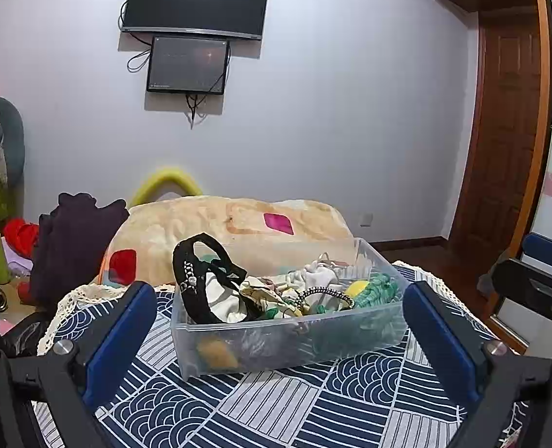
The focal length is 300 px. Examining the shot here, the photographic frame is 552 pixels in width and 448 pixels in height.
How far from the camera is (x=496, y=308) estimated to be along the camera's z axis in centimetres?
119.2

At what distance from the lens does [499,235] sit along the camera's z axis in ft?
5.674

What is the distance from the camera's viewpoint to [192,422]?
218 millimetres

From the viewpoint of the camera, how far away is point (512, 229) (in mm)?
1608

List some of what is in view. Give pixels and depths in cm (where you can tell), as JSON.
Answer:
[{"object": "beaded band", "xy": [323, 296]}, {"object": "dark purple garment", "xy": [76, 235], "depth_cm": 65.1}, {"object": "black headband", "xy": [189, 274], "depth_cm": 25.5}, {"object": "clear plastic bin", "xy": [290, 336]}, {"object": "blue patterned cloth", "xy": [261, 425], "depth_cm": 22.2}, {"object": "cream blanket", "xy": [231, 225], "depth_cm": 81.2}]

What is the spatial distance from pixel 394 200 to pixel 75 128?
82.81 inches

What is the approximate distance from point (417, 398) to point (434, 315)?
23.1 cm

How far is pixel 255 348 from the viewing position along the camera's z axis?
263 mm

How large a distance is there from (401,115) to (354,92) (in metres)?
0.412

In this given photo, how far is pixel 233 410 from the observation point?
237 millimetres

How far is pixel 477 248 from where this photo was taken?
1941 mm

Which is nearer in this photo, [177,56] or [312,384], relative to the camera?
[312,384]

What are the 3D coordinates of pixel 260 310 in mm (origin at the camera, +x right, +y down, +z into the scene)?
(-15, 86, 288)

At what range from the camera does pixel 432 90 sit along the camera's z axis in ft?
5.892

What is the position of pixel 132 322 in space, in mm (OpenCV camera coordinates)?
(-49, 34, 90)

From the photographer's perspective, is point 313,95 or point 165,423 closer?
point 165,423

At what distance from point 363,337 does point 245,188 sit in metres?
1.457

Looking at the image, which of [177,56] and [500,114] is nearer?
[177,56]
